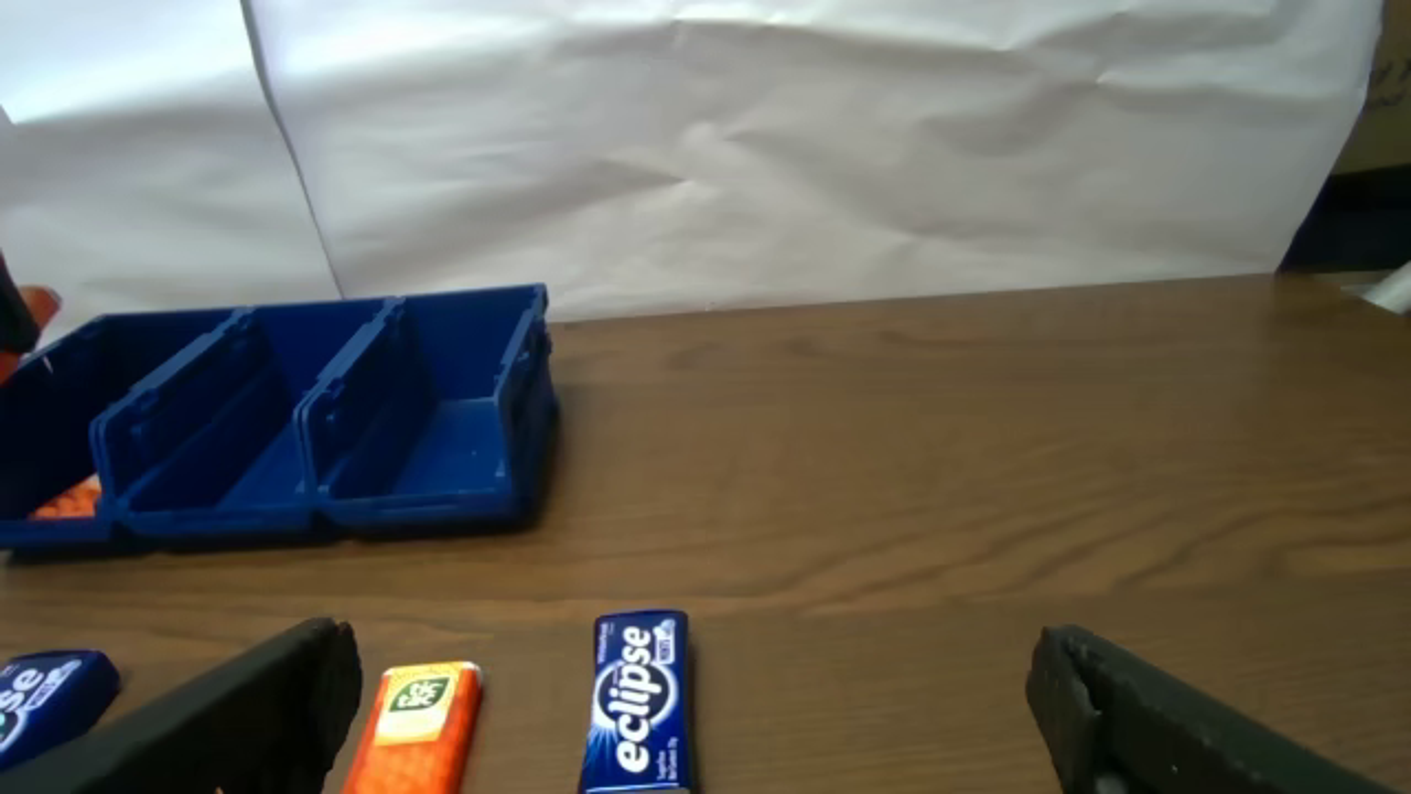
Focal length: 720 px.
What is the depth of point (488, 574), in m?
0.358
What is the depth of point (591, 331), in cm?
60.4
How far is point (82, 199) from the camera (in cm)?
55.6
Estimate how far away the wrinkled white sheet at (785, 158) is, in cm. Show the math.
True size: about 80.9 cm
Edge pixels: (300, 158), (1332, 158)
Size in the image = 1332 - 300 = 1032 px
Distance from the camera = focal length * true size / size in the image = 720 * 80.9 / 1032 = 56.4 cm
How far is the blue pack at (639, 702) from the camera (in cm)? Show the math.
True size: about 3.4 cm
Edge pixels: (594, 702), (686, 702)
Size in the image = 686 - 594 = 92 px
Distance from the camera = focal length * true size / size in the image = 720 * 3.4 / 92 = 26.6 cm
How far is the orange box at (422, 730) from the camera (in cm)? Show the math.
True size: about 3.8 cm
Edge pixels: (372, 719), (469, 741)
Size in the image = sqrt((469 - 372)^2 + (741 - 719)^2) = 99 px
Distance from the camera = focal length * true size / size in the image = 720 * 3.8 / 99 = 27.6 cm
